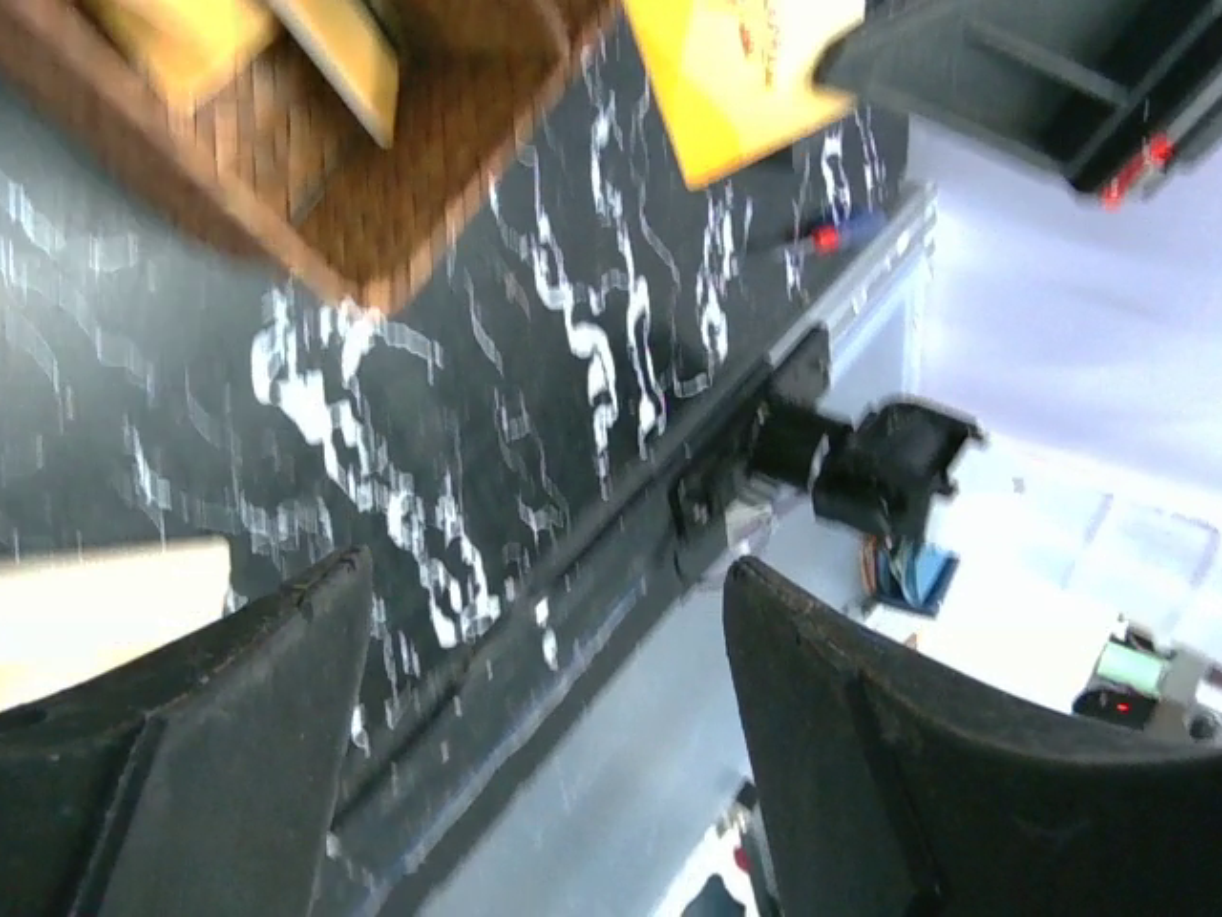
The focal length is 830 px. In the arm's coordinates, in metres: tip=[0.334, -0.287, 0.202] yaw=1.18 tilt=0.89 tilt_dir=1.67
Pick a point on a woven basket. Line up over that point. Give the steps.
Woven basket: at (270, 176)
Spot straight below the gripper: (110, 324)
Offset right in the image: about 0.062 m
Offset up in the image: about 0.039 m
Image right, in the arm's axes = (cos(yaw), sin(yaw)) = (cos(1.18), sin(1.18)) = (0.381, 0.925)
Image up, in the arm's axes = (-sin(yaw), cos(yaw)) = (-0.925, 0.381)
Move = offset right * image right + offset up * image up = 0.062 * (0.381, 0.925) + 0.039 * (-0.925, 0.381) = (-0.012, 0.072) m
New position = tip + move = (0.334, -0.287) + (-0.012, 0.072) = (0.322, -0.215) m
Length of the move = sqrt((-0.012)^2 + 0.072^2) = 0.073 m
Lined up before moving (within 0.02 m)? 0.073 >= 0.02, so no
